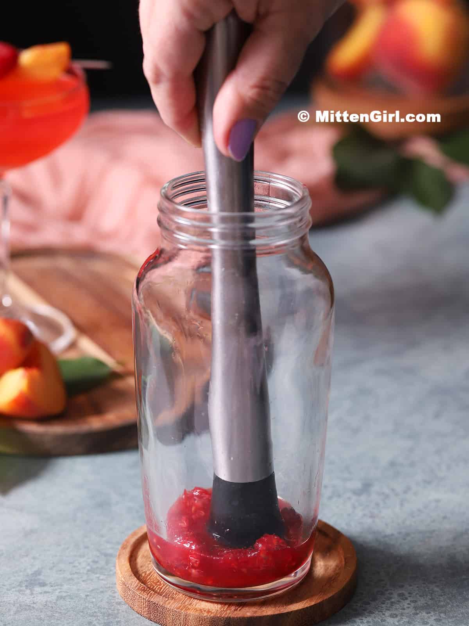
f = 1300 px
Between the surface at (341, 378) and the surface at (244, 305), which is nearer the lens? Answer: The surface at (244, 305)
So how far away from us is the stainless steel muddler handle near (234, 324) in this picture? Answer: Roughly 53.9 cm
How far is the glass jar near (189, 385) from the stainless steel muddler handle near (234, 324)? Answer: Roughly 3.8 cm
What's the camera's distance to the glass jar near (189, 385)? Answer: Roughly 55.9 cm
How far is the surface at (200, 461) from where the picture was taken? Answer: Roughly 57.6 cm
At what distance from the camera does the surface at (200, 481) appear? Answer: Roughly 58.0 cm
